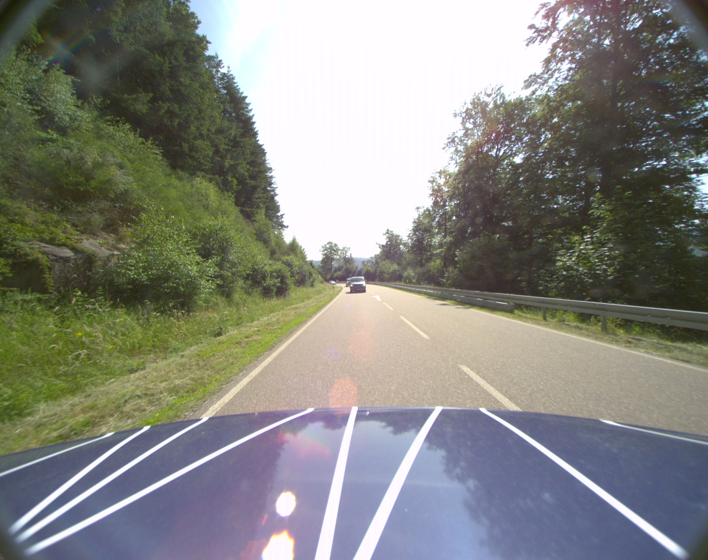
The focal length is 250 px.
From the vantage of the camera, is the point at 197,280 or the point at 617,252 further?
the point at 617,252

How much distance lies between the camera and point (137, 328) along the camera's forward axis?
6138mm

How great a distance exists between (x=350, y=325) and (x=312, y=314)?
3935 millimetres

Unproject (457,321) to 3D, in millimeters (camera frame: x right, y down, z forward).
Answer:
(3880, 1450, 9421)

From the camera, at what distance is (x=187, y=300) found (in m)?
8.67

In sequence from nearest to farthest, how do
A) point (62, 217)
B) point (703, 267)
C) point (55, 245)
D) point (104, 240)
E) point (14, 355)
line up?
point (14, 355) < point (55, 245) < point (62, 217) < point (104, 240) < point (703, 267)

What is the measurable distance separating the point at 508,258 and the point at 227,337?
17.0 metres

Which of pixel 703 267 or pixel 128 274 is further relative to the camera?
pixel 703 267

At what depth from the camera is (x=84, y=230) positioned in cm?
798

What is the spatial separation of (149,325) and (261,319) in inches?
175

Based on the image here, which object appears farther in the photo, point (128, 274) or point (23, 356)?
point (128, 274)

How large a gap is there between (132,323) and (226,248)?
20.5ft

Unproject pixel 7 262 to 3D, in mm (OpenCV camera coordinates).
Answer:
(-7901, -459, 5652)

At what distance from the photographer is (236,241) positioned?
42.8 feet

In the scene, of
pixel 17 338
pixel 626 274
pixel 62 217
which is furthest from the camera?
pixel 626 274

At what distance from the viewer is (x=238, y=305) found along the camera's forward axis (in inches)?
472

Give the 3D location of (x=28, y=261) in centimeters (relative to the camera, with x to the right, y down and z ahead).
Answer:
(-769, -50, 585)

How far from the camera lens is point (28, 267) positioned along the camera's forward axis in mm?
5752

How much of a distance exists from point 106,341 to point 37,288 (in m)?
2.32

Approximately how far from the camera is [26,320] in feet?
17.4

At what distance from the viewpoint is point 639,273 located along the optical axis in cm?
829

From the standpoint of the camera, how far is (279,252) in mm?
33850

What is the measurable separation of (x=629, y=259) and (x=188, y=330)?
15.2m
